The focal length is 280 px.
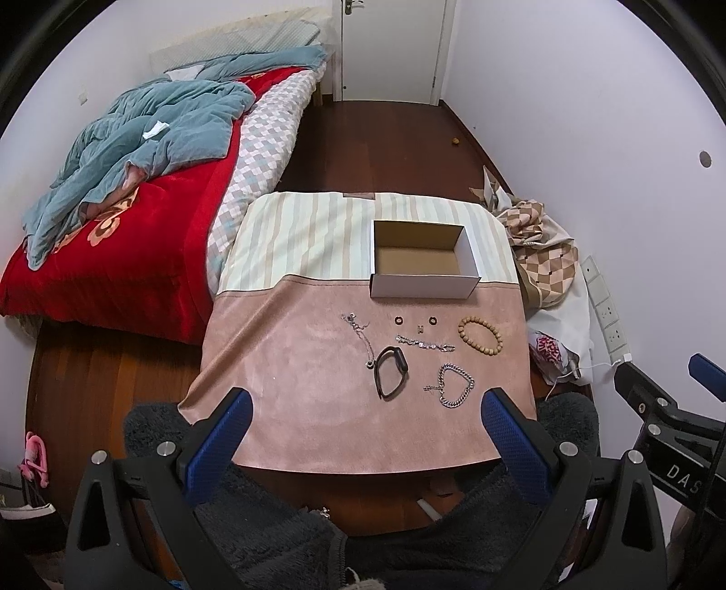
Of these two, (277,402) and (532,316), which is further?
(532,316)

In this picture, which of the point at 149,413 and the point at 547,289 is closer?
the point at 149,413

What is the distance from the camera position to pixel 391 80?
1751 millimetres

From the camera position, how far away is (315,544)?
0.22 m

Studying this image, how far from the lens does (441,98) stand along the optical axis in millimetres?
1889

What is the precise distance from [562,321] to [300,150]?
1.61m

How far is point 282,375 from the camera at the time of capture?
1.325 feet

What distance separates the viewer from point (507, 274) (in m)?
0.51

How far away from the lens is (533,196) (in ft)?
3.49

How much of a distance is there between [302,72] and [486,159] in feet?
4.00

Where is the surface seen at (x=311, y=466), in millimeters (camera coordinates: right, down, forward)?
(-76, 222, 340)

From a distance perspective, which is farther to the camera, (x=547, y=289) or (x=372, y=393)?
(x=547, y=289)

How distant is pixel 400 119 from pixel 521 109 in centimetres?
103.7

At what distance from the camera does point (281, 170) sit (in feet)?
2.32

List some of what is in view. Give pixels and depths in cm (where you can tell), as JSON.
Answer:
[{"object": "open cardboard box", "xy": [424, 259], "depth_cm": 51.8}, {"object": "wooden bead bracelet", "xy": [480, 335]}, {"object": "linked silver bracelet", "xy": [424, 344]}, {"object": "black band", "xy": [390, 372]}, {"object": "thin silver chain", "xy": [361, 336]}, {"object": "cloth-covered table", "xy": [295, 400], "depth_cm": 38.7}]

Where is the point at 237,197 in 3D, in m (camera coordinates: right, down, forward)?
(-0.297, -0.257, 0.564)

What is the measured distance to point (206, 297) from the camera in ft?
1.68

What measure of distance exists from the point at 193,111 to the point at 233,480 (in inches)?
39.43
